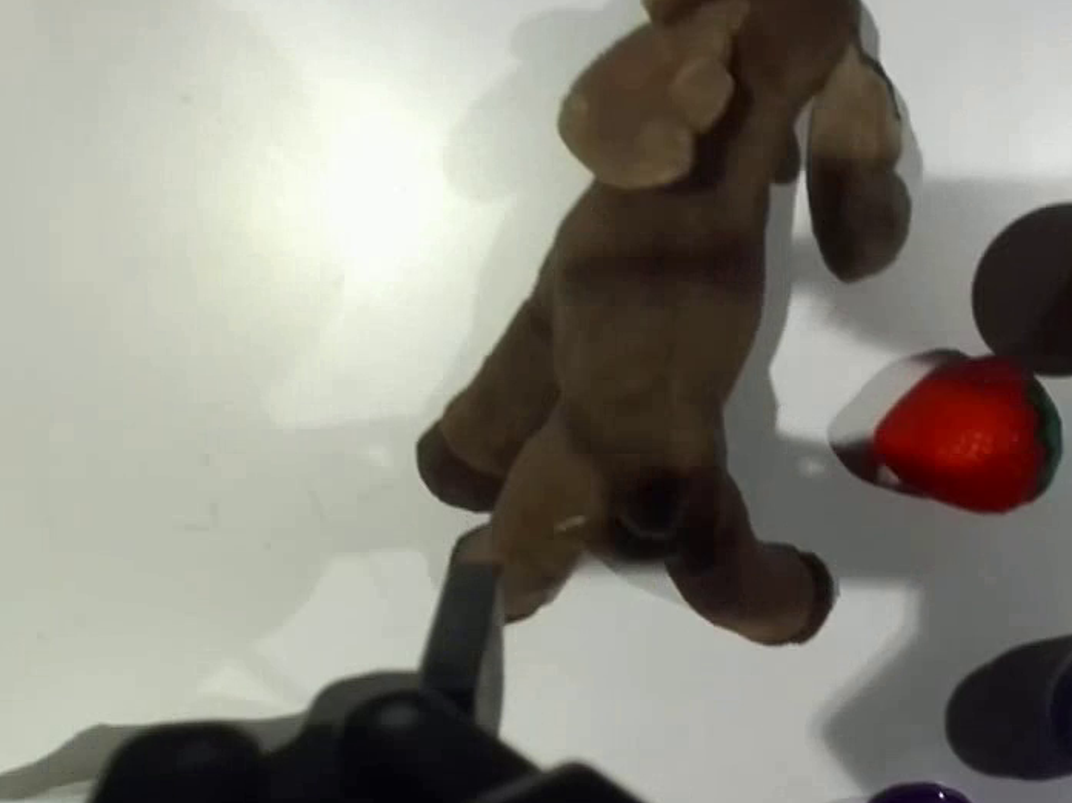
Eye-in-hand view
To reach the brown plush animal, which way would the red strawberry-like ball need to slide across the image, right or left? left
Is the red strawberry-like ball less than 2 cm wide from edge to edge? no
